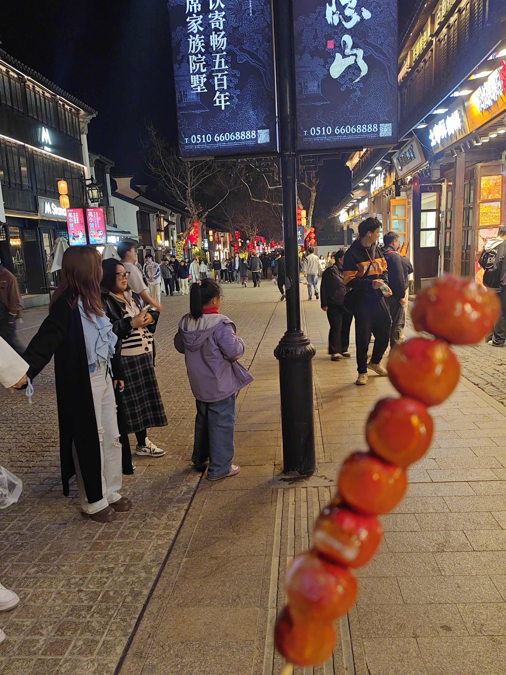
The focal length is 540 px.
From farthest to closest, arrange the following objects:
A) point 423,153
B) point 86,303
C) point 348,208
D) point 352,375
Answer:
point 348,208
point 423,153
point 352,375
point 86,303

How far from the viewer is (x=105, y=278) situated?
4.94 m

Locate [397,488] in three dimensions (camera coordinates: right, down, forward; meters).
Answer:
(0.29, 0.30, 1.06)

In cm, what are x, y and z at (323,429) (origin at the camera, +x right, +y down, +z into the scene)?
(81, 106, 609)

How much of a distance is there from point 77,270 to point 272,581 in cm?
255

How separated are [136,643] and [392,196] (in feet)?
69.6

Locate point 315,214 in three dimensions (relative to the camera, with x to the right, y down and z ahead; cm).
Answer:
(753, -1476, 6551)

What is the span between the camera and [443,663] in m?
2.47

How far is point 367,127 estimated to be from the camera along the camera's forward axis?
14.3 feet

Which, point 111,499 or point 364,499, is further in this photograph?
point 111,499

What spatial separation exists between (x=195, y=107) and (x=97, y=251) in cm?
146

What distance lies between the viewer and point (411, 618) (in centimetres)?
281

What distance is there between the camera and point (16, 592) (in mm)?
3328

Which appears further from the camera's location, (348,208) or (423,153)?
(348,208)

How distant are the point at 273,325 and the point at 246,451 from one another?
9687mm

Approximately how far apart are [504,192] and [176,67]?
11588 millimetres

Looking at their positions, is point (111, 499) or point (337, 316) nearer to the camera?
point (111, 499)

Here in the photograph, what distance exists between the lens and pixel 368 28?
421 centimetres

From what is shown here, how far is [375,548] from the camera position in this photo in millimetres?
1087

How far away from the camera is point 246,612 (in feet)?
9.72

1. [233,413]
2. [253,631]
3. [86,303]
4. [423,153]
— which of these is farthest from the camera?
[423,153]

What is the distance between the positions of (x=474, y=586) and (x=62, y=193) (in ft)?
94.3

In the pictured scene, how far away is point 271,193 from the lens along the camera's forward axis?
165ft
